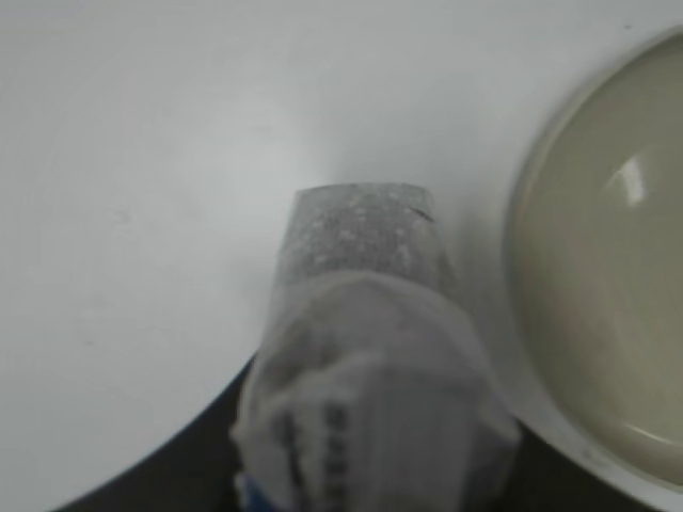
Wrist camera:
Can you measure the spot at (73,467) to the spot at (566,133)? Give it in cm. around 28.0 cm
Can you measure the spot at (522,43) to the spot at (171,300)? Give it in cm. around 19.9 cm
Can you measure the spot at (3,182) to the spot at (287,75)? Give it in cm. around 14.4 cm
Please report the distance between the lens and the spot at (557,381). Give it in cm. around 23.4 cm
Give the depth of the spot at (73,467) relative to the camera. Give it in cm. around 26.2 cm
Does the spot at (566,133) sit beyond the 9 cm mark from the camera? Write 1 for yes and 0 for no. 1
